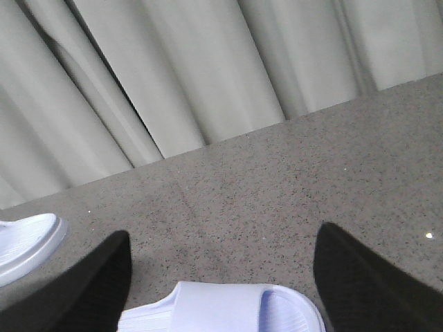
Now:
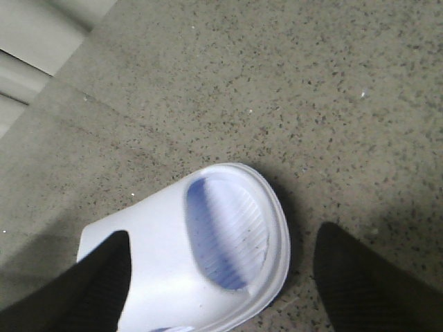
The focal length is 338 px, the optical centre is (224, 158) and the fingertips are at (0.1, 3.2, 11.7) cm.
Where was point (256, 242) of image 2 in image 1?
out of view
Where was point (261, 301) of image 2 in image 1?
out of view
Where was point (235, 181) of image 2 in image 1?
[297, 304]
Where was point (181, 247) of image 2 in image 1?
[250, 328]
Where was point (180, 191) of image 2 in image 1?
[257, 292]
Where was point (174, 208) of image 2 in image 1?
[252, 301]
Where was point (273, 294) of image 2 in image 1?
out of view
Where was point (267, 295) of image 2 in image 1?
out of view
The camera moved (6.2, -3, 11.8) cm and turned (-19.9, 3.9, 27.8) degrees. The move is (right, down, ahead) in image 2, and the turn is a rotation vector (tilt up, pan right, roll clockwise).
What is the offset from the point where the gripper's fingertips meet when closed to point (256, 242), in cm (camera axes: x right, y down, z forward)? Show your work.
In image 1: out of view, so can't triangulate
Estimated depth ≈ 18.1 cm
Right of the camera = (x − centre x) × depth / focal length = (256 − 224) × 18.1 / 338 = 1.7 cm
Down from the camera = (y − centre y) × depth / focal length = (242 − 158) × 18.1 / 338 = 4.5 cm
From the fingertips = (right, down, depth) − fingertips = (1.7, 4.5, 18.1) − (0.1, 3.2, 11.7) = (1.6, 1.3, 6.4) cm
Is that point where the fingertips would close? no
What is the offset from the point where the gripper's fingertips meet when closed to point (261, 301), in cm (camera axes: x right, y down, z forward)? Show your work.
In image 1: out of view, so can't triangulate
Estimated depth ≈ 17.0 cm
Right of the camera = (x − centre x) × depth / focal length = (261 − 224) × 17.0 / 338 = 1.9 cm
Down from the camera = (y − centre y) × depth / focal length = (301 − 158) × 17.0 / 338 = 7.2 cm
From the fingertips = (right, down, depth) − fingertips = (1.9, 7.2, 17.0) − (0.1, 3.2, 11.7) = (1.8, 4.0, 5.3) cm
Is that point where the fingertips would close? no
